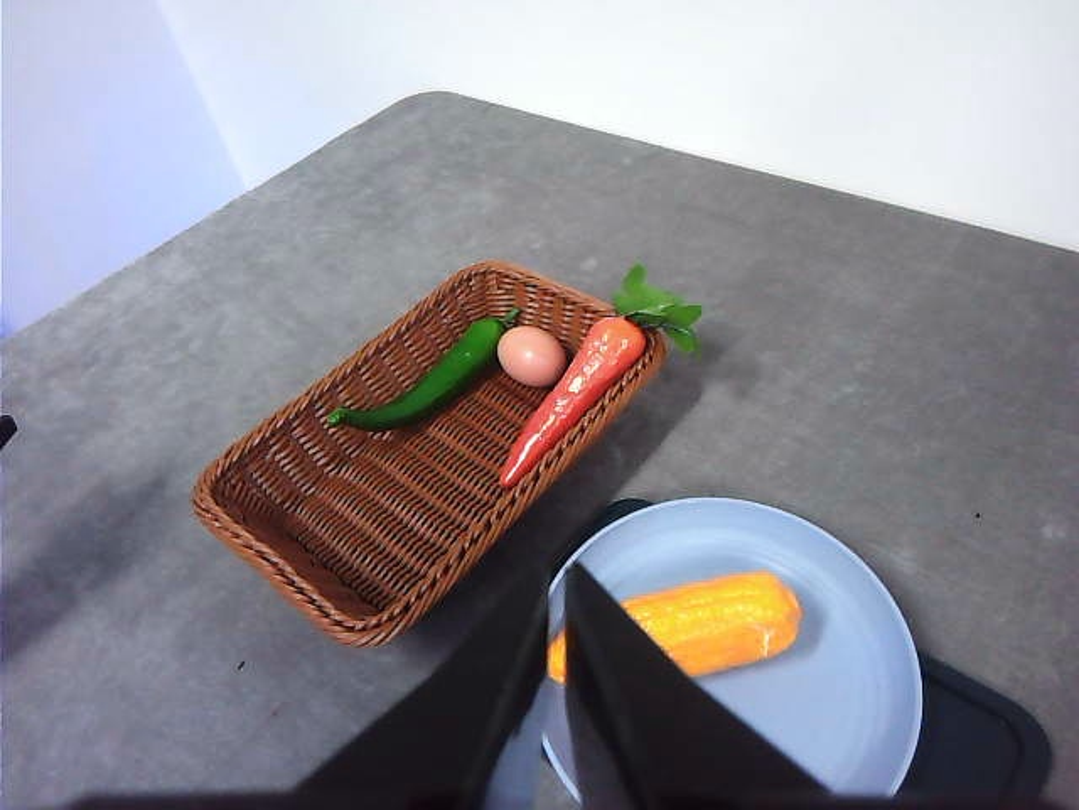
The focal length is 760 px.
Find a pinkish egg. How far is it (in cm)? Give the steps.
Location: (531, 355)
Opposite edges: (518, 382), (544, 330)
Apparent span = sqrt((544 - 518)^2 + (382 - 330)^2) = 58 px
Real span ≈ 4.2 cm
Distance = focal length * real span / apparent span = 760 * 4.2 / 58 = 55.0 cm
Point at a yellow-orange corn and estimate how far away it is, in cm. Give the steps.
Location: (717, 620)
Opposite edges: (705, 580), (725, 667)
Apparent span = sqrt((725 - 705)^2 + (667 - 580)^2) = 89 px
Real span ≈ 4.4 cm
Distance = focal length * real span / apparent span = 760 * 4.4 / 89 = 37.6 cm
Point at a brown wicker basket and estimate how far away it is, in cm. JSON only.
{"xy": [336, 508], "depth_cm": 52.7}
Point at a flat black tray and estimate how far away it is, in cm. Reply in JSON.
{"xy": [987, 741], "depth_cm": 37.9}
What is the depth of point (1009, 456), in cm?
49.4
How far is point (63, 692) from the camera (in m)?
0.470
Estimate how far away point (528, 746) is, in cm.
9.4
